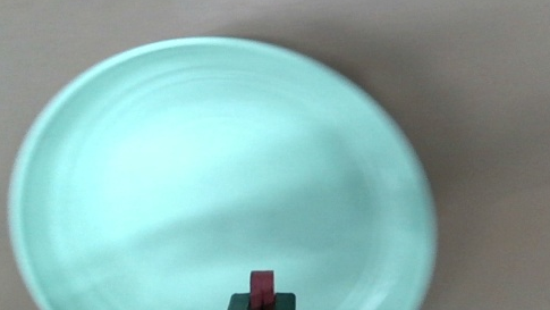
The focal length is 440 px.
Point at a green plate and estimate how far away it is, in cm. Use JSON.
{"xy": [196, 164], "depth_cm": 21.6}
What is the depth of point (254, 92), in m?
0.202
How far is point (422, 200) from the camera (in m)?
0.194
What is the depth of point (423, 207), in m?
0.195
